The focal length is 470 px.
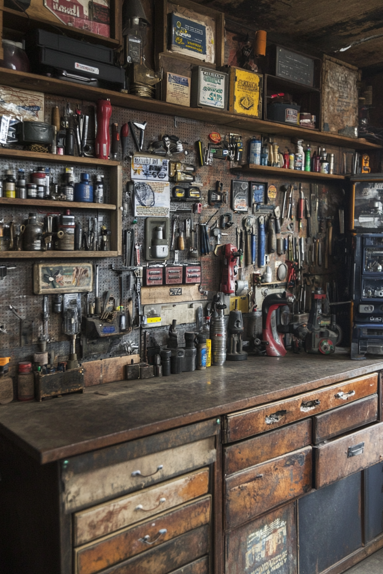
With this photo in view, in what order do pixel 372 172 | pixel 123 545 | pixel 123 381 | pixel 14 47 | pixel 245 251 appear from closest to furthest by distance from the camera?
pixel 123 545, pixel 14 47, pixel 123 381, pixel 245 251, pixel 372 172

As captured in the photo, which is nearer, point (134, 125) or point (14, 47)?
point (14, 47)

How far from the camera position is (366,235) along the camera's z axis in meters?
3.02

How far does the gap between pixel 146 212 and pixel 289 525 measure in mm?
1728

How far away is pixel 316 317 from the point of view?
9.97 feet

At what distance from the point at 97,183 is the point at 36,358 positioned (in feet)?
2.98

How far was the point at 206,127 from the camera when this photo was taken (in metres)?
2.82

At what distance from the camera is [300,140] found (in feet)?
10.6

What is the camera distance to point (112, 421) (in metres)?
1.75

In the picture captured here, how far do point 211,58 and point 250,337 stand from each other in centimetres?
172

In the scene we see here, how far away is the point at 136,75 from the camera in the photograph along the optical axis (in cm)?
231

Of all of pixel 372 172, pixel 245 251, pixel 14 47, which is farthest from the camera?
pixel 372 172

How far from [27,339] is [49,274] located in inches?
12.6

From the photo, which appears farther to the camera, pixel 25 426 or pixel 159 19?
pixel 159 19

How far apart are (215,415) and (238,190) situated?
158 cm

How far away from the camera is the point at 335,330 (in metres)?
3.06

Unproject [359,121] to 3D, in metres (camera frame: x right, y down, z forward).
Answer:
(1.24, -1.22, 3.50)

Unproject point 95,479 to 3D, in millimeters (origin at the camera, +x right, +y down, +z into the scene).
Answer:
(-323, 649, 1599)

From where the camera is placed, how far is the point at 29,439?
5.22 feet

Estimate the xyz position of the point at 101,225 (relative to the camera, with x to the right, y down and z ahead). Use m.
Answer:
(-0.46, -0.31, 2.41)

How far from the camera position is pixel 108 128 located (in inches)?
92.2

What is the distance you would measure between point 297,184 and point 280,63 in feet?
2.64

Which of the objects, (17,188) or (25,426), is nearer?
(25,426)
